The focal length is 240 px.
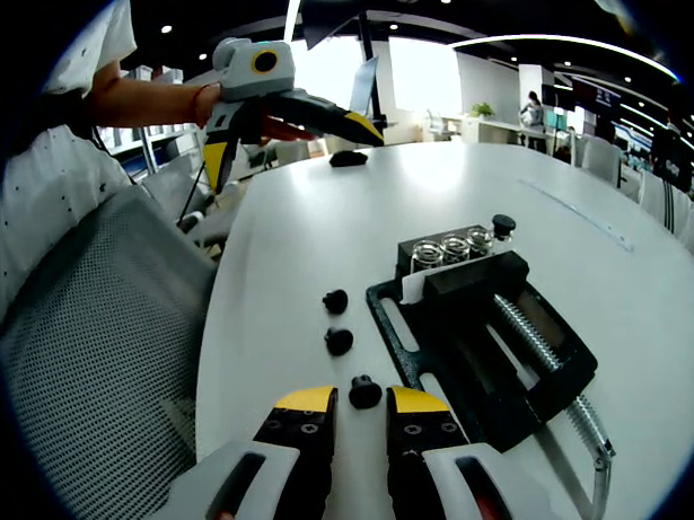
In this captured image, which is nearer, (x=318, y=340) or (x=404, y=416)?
(x=404, y=416)

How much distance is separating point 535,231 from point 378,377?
0.27m

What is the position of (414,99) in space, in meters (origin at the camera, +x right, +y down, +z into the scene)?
(1.270, -3.154, 3.779)

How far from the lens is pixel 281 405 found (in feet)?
0.28

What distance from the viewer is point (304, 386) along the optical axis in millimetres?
135

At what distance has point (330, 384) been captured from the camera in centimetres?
13.5

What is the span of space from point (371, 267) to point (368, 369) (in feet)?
0.34

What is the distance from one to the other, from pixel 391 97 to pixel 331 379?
4848 millimetres

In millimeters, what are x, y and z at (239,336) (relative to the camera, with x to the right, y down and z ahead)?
(-88, 61, 175)

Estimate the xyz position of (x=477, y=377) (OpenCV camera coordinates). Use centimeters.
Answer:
(6.7, 5.9, 9.9)

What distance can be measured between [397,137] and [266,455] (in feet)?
16.29

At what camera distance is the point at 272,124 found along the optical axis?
246 mm

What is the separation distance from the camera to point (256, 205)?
16.49 inches

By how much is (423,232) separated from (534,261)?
0.13 metres

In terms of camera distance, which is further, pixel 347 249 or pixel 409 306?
pixel 347 249

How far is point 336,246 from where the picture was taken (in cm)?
26.2

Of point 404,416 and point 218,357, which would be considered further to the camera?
point 218,357

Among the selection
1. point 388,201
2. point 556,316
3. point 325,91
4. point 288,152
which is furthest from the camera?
point 325,91

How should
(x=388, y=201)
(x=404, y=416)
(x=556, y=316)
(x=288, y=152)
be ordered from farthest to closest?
1. (x=288, y=152)
2. (x=388, y=201)
3. (x=556, y=316)
4. (x=404, y=416)

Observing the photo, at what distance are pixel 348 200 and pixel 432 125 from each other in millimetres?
4348

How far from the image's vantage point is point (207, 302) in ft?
0.78

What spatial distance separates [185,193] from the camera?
53.17 inches

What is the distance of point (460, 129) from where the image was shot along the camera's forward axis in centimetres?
336.1
